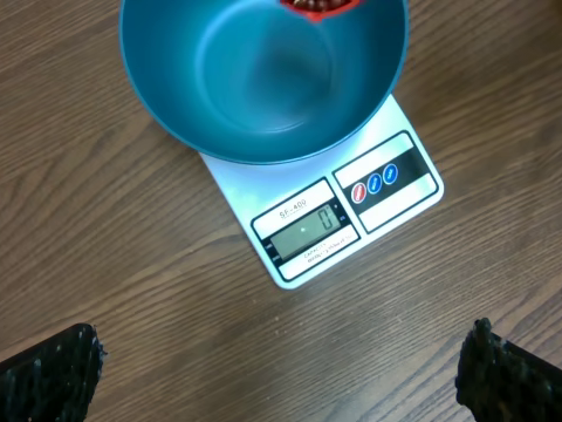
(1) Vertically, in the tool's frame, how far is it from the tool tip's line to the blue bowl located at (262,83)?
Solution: Around 33 mm up, I think.
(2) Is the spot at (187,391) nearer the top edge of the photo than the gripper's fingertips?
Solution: No.
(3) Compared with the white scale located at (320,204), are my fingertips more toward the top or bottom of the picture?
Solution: The fingertips are closer to the bottom edge than the white scale located at (320,204).
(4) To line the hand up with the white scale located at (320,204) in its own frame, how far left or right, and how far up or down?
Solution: You'd move 26 mm right and 51 mm down.
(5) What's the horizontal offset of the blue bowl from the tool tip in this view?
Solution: Best guess: 17 mm left.
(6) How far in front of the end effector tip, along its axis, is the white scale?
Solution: The white scale: 193 mm.
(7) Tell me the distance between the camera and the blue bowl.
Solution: Close to 281 mm.
